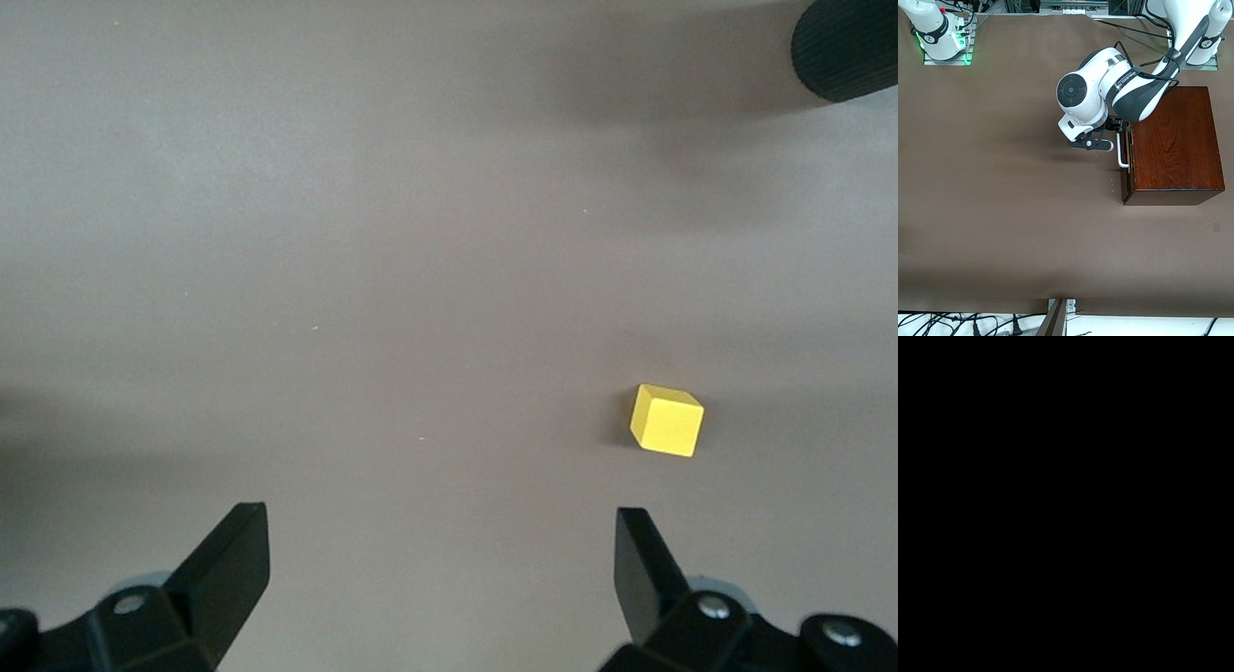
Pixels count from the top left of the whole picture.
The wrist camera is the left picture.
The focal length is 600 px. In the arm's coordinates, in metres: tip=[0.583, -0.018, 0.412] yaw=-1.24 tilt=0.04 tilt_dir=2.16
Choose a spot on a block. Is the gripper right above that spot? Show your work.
Block: at (667, 421)
Spot straight below the gripper: (485, 315)
Offset right in the image ≈ 0.164 m
Offset up in the image ≈ -0.093 m
Image right, in the arm's axes = (cos(yaw), sin(yaw)) = (cos(-1.24), sin(-1.24)) = (0.325, -0.946)
Image up, in the arm's axes = (-sin(yaw), cos(yaw)) = (0.946, 0.325)
Move = offset right × image right + offset up × image up = 0.164 × (0.325, -0.946) + (-0.093) × (0.946, 0.325) = (-0.035, -0.185) m
Goal = tip + move = (0.583, -0.018) + (-0.035, -0.185) = (0.548, -0.203) m
Distance to move = √((-0.035)² + (-0.185)²) = 0.188 m
Lined up (within 0.02 m)? 0.188 ≥ 0.02, so no
